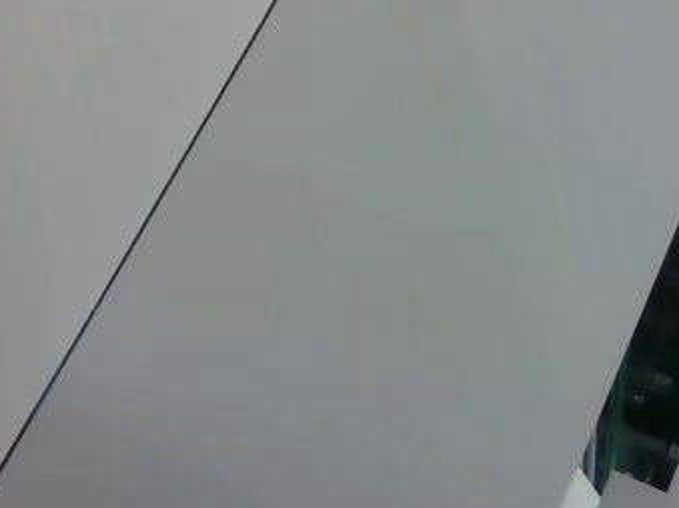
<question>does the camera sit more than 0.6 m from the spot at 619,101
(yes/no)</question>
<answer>Yes.</answer>
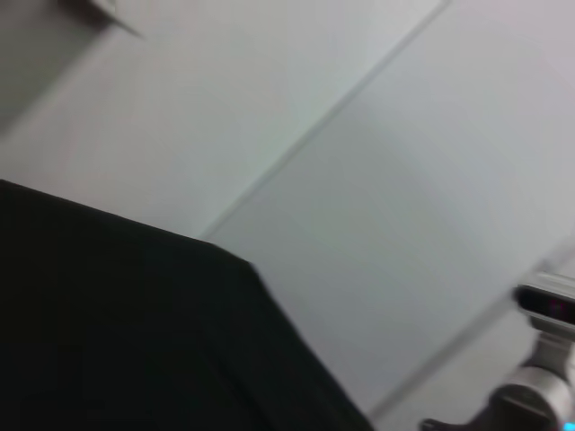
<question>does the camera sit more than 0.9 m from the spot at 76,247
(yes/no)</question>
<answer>No.</answer>
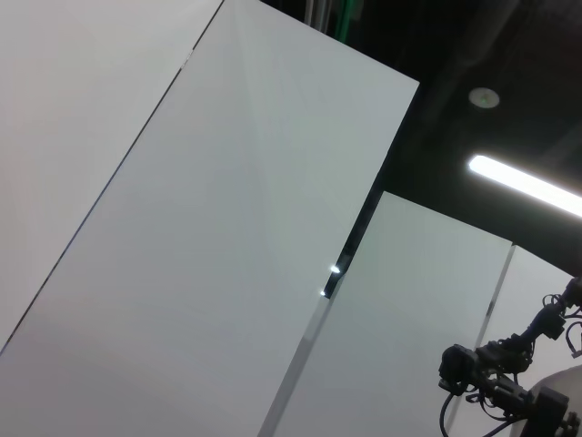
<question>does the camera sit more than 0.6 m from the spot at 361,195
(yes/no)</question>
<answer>Yes.</answer>
